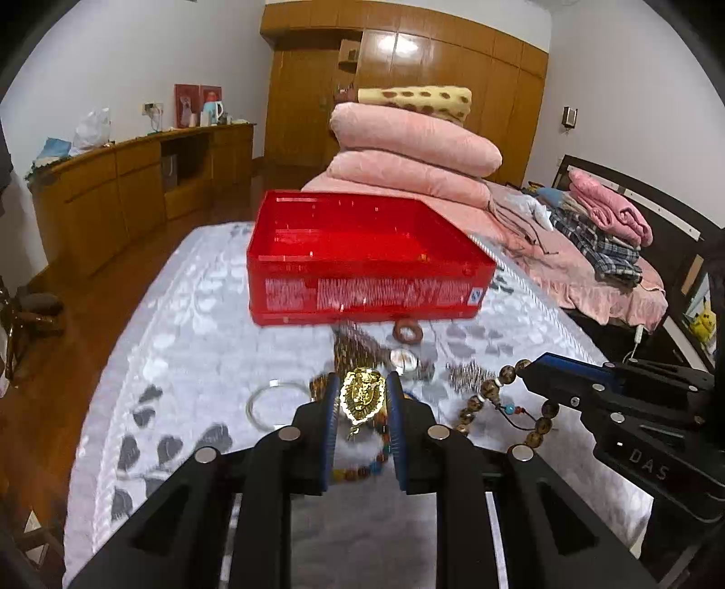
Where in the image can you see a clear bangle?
(272,404)

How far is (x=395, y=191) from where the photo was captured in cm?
93.3

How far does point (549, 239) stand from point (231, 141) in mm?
2441

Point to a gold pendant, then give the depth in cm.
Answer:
[363, 399], 11.7 cm

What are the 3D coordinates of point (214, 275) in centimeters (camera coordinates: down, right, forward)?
(-3.9, -17.3, 29.1)

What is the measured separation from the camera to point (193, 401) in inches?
6.49

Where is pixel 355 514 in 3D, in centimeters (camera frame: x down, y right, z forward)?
(11.6, -0.4, 12.7)

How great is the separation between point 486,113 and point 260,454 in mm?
3699

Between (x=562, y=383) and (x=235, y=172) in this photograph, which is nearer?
(x=562, y=383)

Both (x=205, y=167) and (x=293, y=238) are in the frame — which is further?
(x=205, y=167)

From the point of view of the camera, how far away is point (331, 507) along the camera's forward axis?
0.128 meters

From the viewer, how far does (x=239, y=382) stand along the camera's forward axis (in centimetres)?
18.8

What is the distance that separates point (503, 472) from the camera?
62 mm

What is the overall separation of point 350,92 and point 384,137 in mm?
249

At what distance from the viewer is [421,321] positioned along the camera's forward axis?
0.917ft

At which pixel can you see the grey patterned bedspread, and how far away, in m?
(190, 317), 0.230 m

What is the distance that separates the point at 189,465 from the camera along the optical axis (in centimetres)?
5.7

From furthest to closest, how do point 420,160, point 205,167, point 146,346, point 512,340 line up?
point 205,167 > point 420,160 > point 512,340 > point 146,346

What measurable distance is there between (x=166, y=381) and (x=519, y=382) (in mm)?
303

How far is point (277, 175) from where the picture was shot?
9.387ft

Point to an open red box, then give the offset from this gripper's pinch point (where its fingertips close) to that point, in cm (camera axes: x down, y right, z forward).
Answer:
(369, 290), offset (-5.1, 0.6, 11.0)
